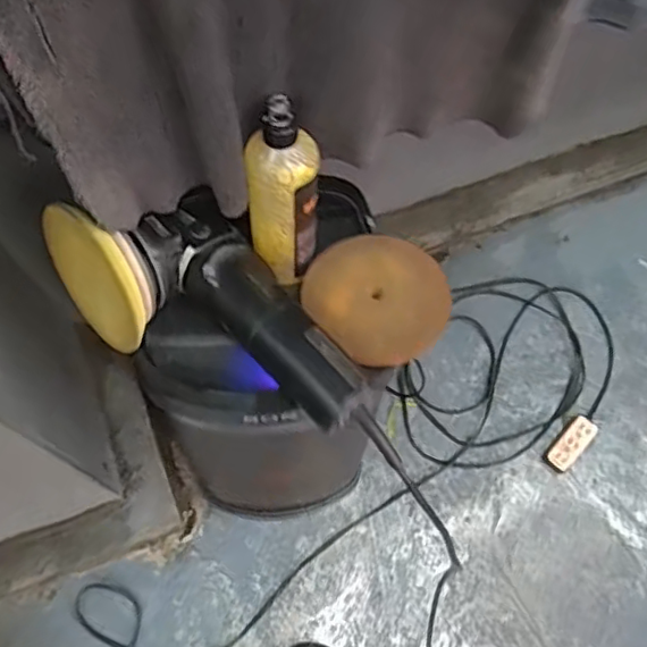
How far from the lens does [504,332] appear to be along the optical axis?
1255mm

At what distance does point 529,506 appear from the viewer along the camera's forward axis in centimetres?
115.4

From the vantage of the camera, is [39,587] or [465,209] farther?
[465,209]

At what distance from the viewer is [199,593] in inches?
42.71

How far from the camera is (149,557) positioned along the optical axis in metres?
1.096

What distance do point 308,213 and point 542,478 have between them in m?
0.767

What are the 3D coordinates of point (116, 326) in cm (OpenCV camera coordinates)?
(-18.6, 0.3, 61.2)

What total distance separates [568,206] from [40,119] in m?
1.103

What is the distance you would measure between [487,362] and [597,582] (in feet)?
1.324

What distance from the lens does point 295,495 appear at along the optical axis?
1050 millimetres

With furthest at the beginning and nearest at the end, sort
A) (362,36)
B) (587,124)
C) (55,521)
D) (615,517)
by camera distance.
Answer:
1. (587,124)
2. (615,517)
3. (55,521)
4. (362,36)

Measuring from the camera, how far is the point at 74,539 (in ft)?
3.451

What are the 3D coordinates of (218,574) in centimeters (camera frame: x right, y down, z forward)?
(-16.9, 40.5, 109.6)

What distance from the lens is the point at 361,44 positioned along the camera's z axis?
0.532 meters

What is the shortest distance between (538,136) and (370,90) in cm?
77.6

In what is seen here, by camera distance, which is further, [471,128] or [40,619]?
[471,128]

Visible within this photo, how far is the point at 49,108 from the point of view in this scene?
1.469 ft

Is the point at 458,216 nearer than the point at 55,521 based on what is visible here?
No

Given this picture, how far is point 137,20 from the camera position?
434 mm

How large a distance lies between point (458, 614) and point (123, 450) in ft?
1.975

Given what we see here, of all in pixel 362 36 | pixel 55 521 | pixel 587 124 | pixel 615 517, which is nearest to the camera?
pixel 362 36

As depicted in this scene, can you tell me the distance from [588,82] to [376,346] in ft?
2.740

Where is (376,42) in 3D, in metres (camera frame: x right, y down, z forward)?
(0.041, -0.221, 0.535)
